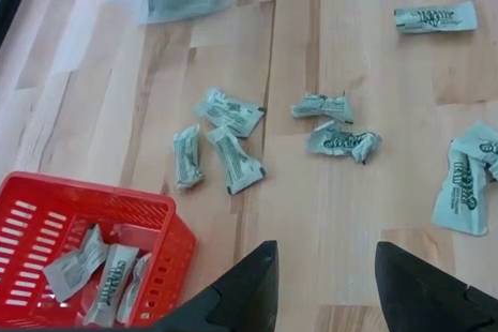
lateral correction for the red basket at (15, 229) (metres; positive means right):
-0.222
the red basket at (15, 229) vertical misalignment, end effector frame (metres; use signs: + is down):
0.057
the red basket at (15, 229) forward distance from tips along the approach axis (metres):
0.136
